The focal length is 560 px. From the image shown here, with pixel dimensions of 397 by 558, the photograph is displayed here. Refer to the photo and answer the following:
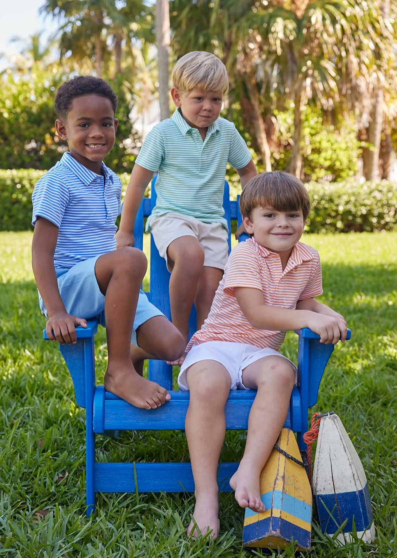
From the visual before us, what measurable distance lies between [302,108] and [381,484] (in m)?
11.7

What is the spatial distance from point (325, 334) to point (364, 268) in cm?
512

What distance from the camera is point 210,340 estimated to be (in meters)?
2.18

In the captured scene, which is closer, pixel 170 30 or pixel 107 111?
pixel 107 111

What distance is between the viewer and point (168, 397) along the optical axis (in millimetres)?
1923

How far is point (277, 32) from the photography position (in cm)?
1164

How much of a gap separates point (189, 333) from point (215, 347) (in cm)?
73

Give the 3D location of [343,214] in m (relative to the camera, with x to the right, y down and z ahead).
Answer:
(3.01, -1.34, 11.63)

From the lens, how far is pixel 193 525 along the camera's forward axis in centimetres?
177

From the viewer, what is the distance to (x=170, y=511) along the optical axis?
1.88m

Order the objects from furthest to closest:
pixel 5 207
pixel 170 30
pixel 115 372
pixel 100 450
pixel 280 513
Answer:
pixel 170 30, pixel 5 207, pixel 100 450, pixel 115 372, pixel 280 513

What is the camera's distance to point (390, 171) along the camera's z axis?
59.8 feet

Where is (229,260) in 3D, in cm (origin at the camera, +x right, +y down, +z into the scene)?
(12, -7, 217)

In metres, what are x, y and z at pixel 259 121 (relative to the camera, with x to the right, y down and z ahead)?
(1.41, -3.63, 12.88)

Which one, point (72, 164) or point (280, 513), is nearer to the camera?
point (280, 513)

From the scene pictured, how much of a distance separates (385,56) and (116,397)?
514 inches

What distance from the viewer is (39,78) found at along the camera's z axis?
42.3 ft

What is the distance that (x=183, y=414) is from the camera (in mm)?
1933

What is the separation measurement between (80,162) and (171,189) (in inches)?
24.8

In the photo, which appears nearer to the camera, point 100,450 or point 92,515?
point 92,515

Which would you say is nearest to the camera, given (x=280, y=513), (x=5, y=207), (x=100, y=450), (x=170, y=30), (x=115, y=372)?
(x=280, y=513)

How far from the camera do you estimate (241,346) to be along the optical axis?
6.95 feet

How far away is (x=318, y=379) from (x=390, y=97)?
48.4ft
